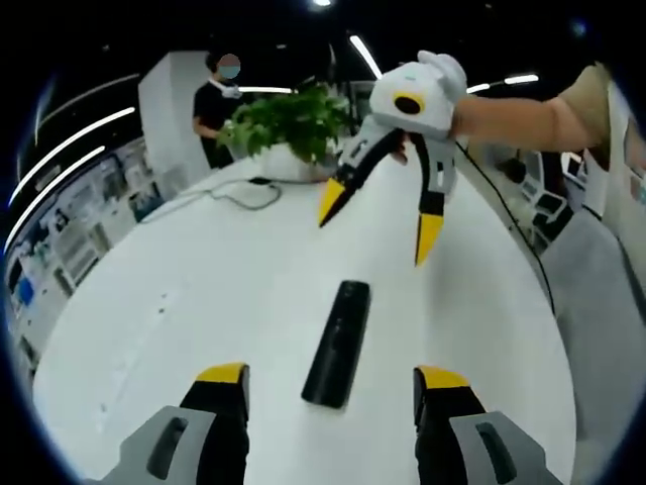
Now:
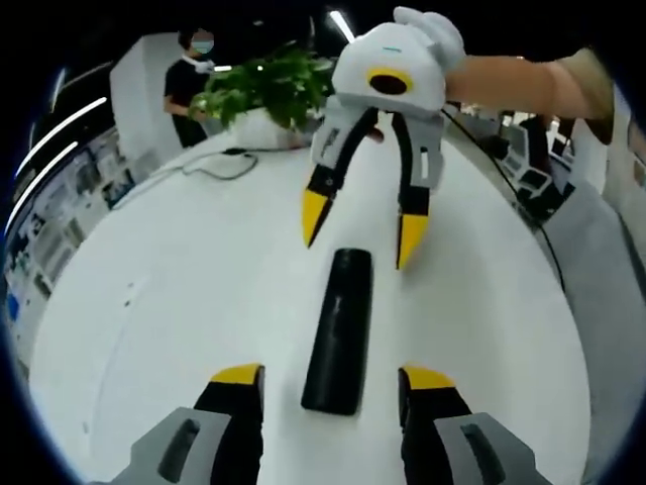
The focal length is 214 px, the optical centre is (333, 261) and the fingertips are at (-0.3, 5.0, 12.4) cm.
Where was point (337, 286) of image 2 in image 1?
[339, 309]
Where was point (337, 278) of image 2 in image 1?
[340, 303]
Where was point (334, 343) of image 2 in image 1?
[333, 352]
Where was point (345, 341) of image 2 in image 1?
[341, 350]
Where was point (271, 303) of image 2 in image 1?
[287, 318]
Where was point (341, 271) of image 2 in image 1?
[344, 298]
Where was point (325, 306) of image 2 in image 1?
[328, 324]
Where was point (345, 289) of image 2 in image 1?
[346, 312]
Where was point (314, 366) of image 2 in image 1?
[315, 368]
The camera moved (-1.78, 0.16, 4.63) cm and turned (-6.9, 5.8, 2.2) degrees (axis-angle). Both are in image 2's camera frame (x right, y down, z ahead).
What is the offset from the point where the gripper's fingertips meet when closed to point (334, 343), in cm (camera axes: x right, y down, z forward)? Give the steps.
In image 1: (333, 352)
Lens distortion: too large to triangulate
Depth by eye ≈ 15.1 cm
Right of the camera ≈ 0.1 cm
Down from the camera ≈ 6.0 cm
From the fingertips = (right, down, depth) - fingertips = (0.1, 6.0, 15.1) - (-0.3, 5.0, 12.4) = (0.4, 1.0, 2.7) cm
Between the fingers? no
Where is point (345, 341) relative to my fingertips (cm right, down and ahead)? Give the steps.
In image 1: (341, 350)
Lens distortion: small
Corrected for the turn = (341, 350) rotated by (6.9, -5.8, -2.2) degrees = (322, 321)
Parallax in x = 322 - 345 = -23 px
Pixels from centre = 322 - 333 = -11 px
Depth = (focal length * move right - pixels from centre * move ahead) / parallax = (214 * (-1.78) - (-11) * 4.63) / (-23) = (-380.92 - (-50.93)) / (-23) = -329.99 / (-23) = 14.3 cm
Right of the camera ≈ 0.9 cm
Down from the camera ≈ 5.6 cm
From the fingertips = (right, down, depth) - fingertips = (0.9, 5.6, 14.3) - (-0.3, 5.0, 12.4) = (1.2, 0.6, 1.9) cm
Between the fingers? no
